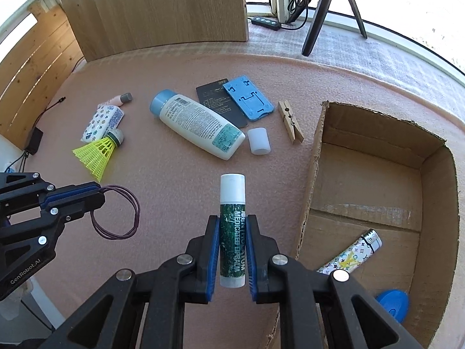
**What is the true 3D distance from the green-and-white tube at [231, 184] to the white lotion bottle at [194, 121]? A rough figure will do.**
About 0.13 meters.

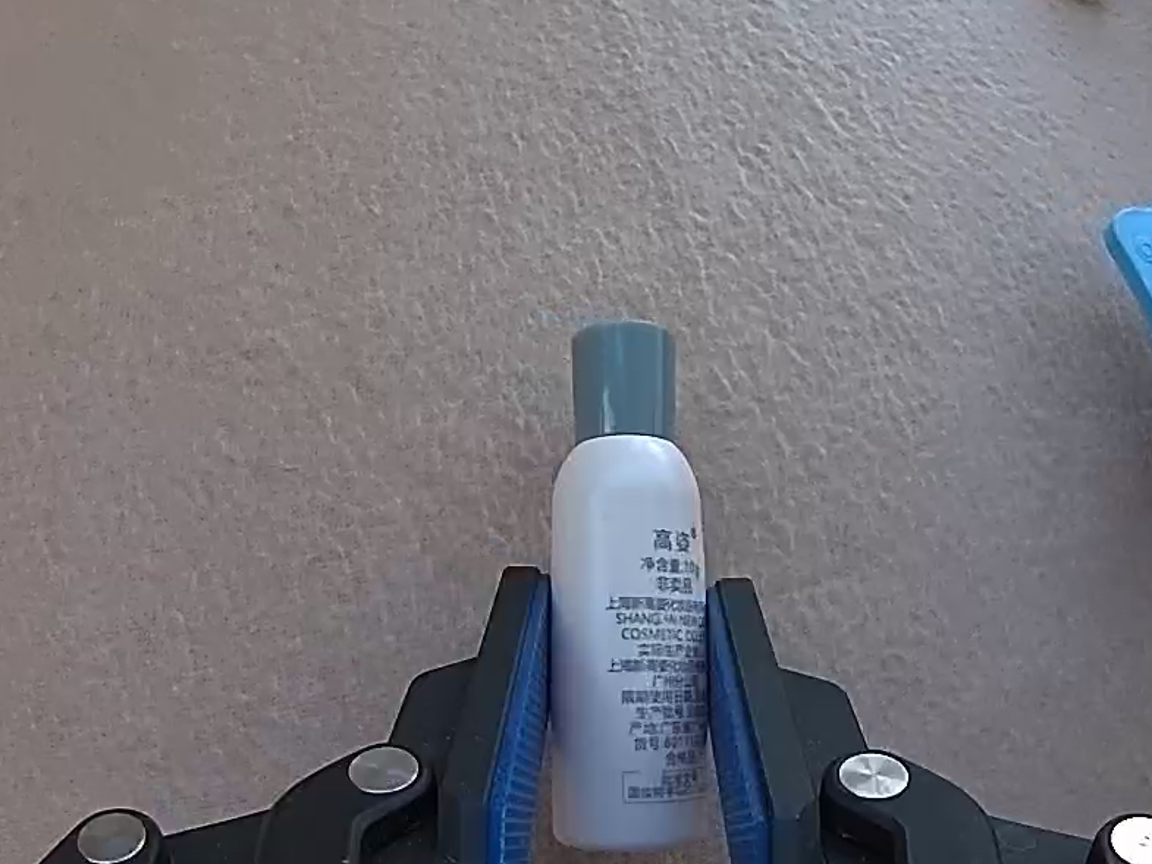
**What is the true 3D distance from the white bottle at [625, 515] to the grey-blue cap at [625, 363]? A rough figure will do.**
About 0.02 meters.

